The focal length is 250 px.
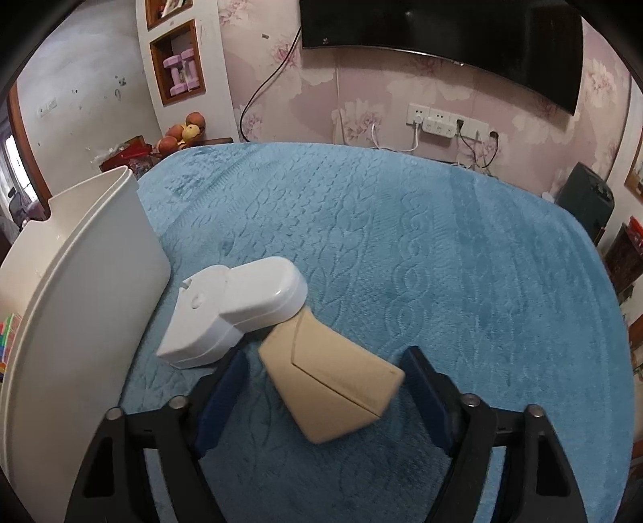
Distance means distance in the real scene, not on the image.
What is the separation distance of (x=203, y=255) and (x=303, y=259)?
0.078 metres

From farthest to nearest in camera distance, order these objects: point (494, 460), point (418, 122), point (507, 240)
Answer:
point (418, 122), point (507, 240), point (494, 460)

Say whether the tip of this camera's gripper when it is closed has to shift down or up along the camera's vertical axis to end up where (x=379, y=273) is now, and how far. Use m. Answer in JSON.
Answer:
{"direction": "up", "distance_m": 0.044}

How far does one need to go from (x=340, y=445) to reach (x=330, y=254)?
0.117 m

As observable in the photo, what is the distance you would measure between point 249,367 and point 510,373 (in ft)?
0.485

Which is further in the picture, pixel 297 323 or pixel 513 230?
pixel 513 230

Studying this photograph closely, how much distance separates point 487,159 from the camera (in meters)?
0.783

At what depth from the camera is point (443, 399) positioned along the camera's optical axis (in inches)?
2.88

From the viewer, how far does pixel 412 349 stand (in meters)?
0.108

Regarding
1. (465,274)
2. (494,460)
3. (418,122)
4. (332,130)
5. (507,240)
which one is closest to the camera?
(494,460)

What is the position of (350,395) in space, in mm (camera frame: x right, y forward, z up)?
(10, 90, -43)

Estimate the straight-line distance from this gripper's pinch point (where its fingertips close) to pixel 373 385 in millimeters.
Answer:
42

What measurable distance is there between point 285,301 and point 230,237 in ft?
0.341

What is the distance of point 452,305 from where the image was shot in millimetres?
137

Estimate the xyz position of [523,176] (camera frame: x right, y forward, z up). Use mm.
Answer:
(877, 762, 480)

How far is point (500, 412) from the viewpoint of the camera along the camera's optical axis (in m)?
0.063

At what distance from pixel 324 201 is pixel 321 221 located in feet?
0.090

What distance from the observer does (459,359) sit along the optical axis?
11.7 centimetres

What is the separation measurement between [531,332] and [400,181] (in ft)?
0.584

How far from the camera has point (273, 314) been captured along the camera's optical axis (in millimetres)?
107

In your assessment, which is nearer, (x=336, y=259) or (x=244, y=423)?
(x=244, y=423)

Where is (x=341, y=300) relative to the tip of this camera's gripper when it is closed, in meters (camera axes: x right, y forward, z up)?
(0.008, 0.014, 0.027)

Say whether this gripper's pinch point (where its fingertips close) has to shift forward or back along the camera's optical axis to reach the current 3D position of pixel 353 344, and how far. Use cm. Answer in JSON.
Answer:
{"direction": "back", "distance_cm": 2.7}

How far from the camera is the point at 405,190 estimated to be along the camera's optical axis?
211 millimetres

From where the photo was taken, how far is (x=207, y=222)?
195 mm

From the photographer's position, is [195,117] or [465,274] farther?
[195,117]

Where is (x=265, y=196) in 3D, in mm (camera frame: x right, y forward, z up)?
(-55, 213, 81)
